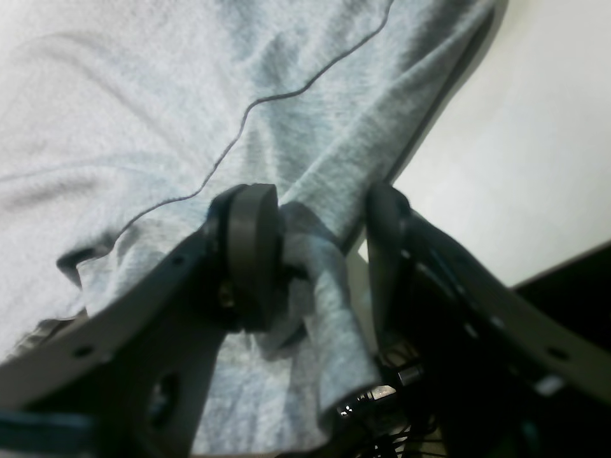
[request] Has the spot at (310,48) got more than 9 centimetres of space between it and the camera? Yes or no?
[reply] Yes
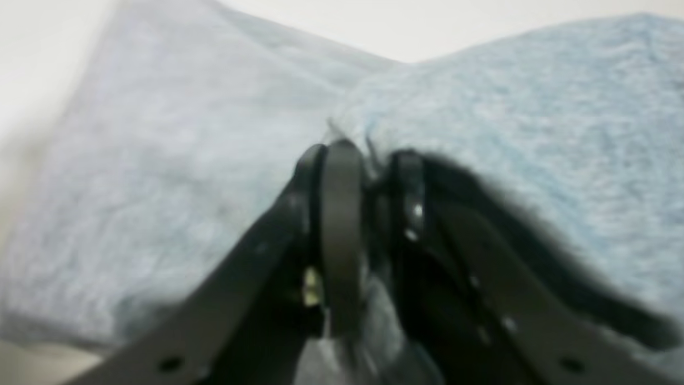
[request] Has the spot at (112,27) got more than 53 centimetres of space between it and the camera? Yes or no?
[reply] No
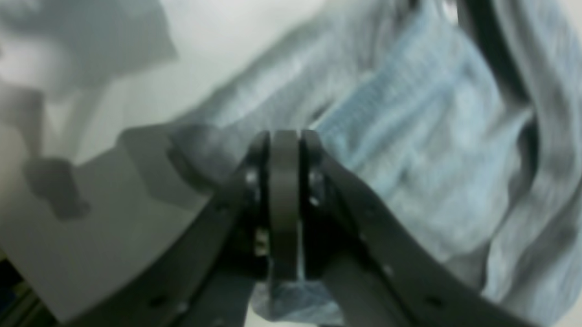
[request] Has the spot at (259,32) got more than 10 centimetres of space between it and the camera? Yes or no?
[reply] Yes
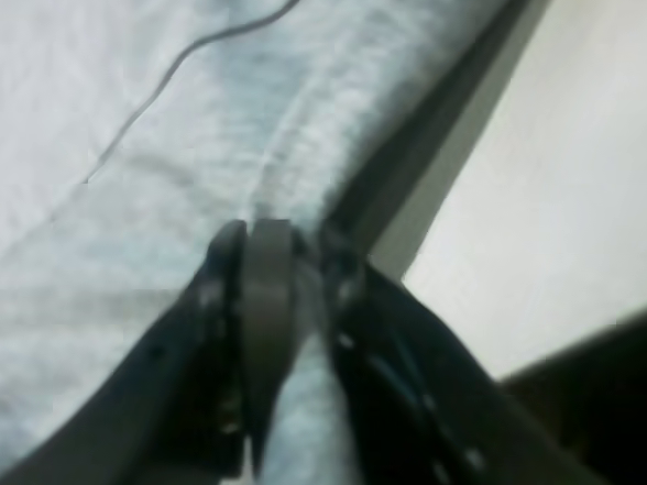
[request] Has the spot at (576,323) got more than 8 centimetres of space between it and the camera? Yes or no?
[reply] Yes
